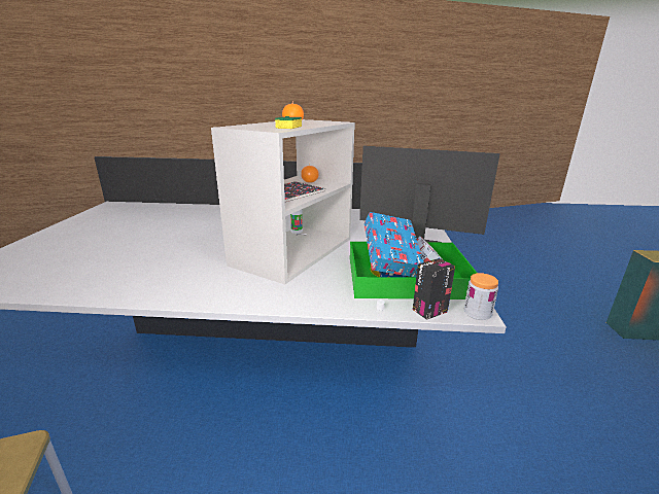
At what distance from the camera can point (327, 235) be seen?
5.336 ft

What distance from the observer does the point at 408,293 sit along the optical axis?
1156 millimetres

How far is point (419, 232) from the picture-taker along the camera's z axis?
1.487m

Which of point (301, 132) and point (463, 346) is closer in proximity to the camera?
point (301, 132)

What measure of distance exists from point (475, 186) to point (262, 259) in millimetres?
846

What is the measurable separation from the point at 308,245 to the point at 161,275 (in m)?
0.571

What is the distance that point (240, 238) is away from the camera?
50.17 inches

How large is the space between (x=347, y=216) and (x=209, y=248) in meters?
0.601

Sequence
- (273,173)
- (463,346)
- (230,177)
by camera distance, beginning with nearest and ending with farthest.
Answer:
(273,173) → (230,177) → (463,346)

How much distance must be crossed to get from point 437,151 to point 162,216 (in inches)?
54.98

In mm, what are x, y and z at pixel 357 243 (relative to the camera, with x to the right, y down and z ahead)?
(110, -14, 1406)

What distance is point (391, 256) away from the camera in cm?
113.9

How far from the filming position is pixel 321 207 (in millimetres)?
1627

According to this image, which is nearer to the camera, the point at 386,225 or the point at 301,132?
the point at 301,132

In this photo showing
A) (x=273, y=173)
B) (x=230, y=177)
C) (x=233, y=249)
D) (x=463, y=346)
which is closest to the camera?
(x=273, y=173)

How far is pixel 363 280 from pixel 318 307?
0.165 metres

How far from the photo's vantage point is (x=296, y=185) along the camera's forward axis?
1424 millimetres

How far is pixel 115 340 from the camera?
2.432 metres

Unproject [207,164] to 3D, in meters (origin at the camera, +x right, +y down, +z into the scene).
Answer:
(-0.676, -0.459, 2.001)

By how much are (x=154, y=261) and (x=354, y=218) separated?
0.970m

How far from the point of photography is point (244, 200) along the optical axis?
1201 millimetres

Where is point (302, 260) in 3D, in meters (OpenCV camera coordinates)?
(-0.104, 0.053, 1.377)

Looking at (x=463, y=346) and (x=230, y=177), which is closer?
(x=230, y=177)
